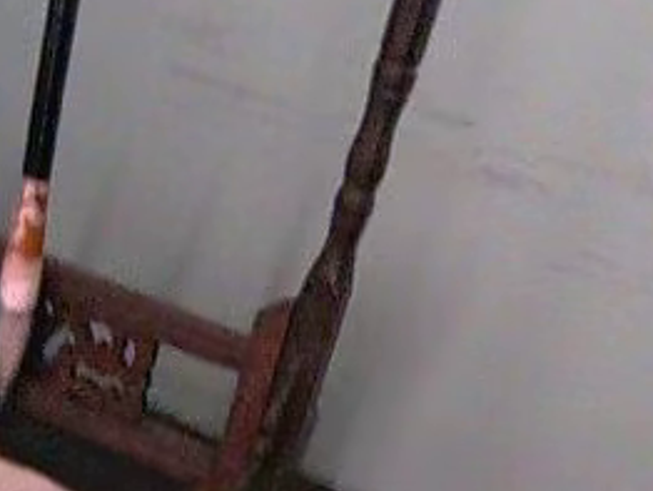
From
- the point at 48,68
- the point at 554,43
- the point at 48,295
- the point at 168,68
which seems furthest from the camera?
the point at 168,68

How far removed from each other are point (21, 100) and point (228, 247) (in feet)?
0.387

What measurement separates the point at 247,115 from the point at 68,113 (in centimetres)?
9.0

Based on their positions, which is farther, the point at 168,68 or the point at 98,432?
the point at 168,68

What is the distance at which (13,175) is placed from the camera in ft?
1.628

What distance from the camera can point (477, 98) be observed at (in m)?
0.403

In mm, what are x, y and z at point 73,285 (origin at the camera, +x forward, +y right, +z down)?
(349, -85, 15)

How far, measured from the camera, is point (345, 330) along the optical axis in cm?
44.7

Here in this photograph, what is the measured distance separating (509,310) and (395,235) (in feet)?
0.194

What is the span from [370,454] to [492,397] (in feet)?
0.223

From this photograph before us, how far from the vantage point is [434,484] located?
44.5 centimetres

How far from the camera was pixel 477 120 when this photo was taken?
40.5cm

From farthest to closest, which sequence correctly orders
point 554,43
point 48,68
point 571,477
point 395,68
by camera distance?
1. point 571,477
2. point 554,43
3. point 48,68
4. point 395,68

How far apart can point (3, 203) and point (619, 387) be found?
0.305m

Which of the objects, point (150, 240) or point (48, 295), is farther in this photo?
point (150, 240)

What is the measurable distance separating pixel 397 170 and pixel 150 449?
0.156m

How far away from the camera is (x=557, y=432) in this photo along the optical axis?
41.7 centimetres

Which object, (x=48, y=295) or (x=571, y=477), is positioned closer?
(x=48, y=295)

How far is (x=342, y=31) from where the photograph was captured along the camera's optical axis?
1.374 ft

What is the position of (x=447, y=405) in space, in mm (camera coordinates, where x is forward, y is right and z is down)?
(435, 54, 72)

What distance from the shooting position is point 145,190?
47.2 centimetres

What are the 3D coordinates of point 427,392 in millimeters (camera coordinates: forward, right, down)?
(438, 46, 66)

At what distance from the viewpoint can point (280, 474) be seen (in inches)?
13.16
